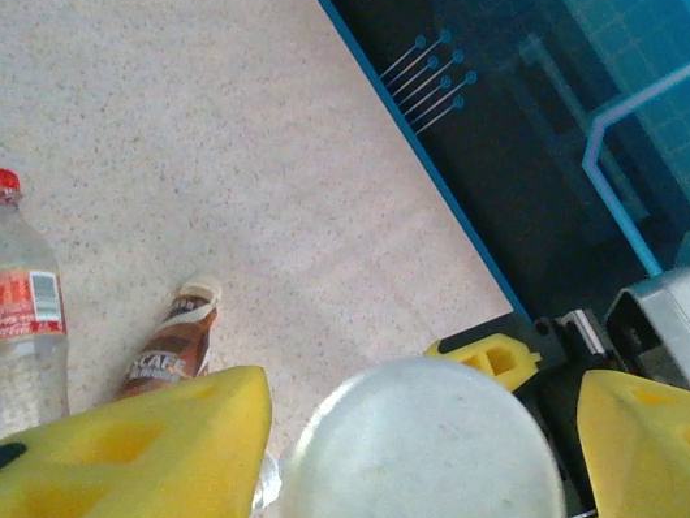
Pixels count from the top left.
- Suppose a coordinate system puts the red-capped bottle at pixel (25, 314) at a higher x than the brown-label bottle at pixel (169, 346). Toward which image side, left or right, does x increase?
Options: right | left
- left
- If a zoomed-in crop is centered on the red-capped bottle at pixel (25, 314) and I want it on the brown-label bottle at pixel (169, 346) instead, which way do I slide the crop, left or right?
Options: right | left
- right
